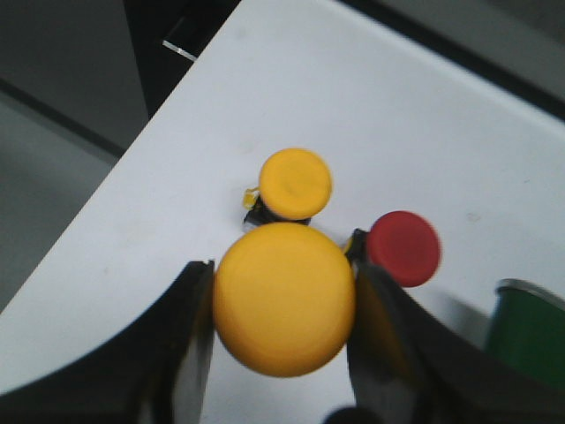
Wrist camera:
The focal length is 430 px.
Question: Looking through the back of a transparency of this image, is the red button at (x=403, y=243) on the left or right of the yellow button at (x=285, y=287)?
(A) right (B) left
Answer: (B)

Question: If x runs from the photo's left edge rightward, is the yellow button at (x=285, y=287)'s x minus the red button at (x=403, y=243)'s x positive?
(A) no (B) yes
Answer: (A)

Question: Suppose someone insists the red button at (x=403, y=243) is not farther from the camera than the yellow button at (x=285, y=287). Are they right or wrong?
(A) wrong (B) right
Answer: (A)

